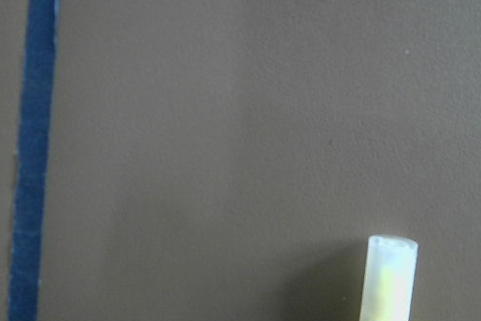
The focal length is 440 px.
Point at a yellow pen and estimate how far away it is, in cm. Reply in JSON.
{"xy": [391, 254], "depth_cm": 13.9}
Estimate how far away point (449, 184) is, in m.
0.148
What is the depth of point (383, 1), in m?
0.142
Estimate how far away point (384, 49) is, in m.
0.144
